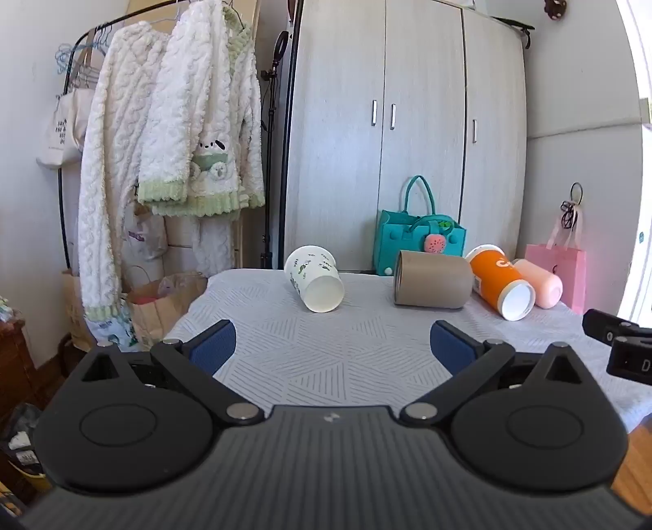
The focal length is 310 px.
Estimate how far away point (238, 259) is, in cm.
120.1
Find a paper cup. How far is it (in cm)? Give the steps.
Location: (311, 269)
Edge pixels: (297, 291), (335, 265)
Apparent size = sqrt((335 - 297)^2 + (291 - 265)^2) = 46 px
True size: about 5.9 cm
Distance from the camera = focal length * true size / apparent size = 310 * 5.9 / 46 = 39.8 cm
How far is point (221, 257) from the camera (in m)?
1.057
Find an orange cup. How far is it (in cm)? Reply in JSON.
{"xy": [503, 288], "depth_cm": 36.9}
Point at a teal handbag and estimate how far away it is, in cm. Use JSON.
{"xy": [401, 230], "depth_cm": 91.4}
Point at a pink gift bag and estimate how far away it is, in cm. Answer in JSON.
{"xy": [564, 262], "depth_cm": 80.4}
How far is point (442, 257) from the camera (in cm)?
40.1
